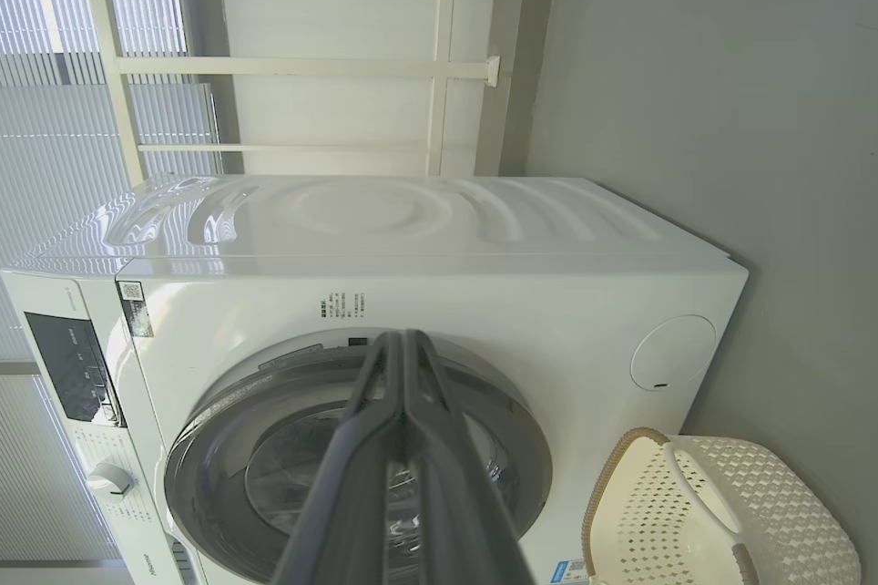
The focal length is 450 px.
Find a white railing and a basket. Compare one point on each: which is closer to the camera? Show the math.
White railing: pixel (439, 70), depth ≈ 90.1 cm
Basket: pixel (755, 539), depth ≈ 35.1 cm
Depths: 35.1 < 90.1
Closer to the camera: basket
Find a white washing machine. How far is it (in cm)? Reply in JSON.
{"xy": [209, 302], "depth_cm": 43.1}
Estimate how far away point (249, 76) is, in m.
0.898
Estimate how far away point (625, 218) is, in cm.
55.6
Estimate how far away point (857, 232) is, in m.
0.365
